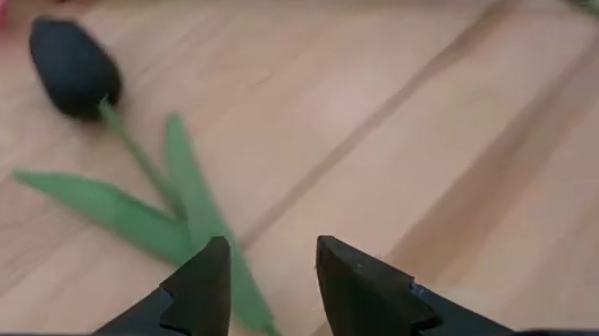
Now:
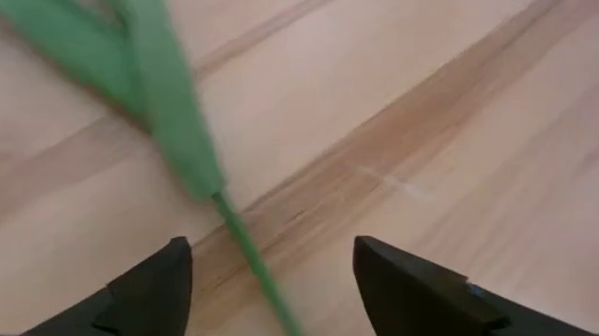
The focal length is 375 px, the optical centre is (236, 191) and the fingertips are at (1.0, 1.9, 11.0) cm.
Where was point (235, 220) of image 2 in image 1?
out of view
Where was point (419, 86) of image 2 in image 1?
[443, 198]
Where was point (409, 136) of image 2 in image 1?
[446, 243]
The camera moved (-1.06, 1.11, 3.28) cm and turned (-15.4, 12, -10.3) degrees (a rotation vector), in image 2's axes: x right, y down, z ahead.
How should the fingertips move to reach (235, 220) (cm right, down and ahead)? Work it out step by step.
In image 1: out of view, so can't triangulate
Depth by eye ≈ 12.4 cm
Right of the camera = (x - centre x) · depth / focal length = (235 - 236) · 12.4 / 375 = 0.0 cm
Down from the camera = (y - centre y) · depth / focal length = (220 - 191) · 12.4 / 375 = 1.0 cm
Offset = (right, down, depth) - fingertips = (0.0, 1.0, 12.4) - (1.0, 1.9, 11.0) = (-1.0, -0.9, 1.4) cm
Between the fingers? no
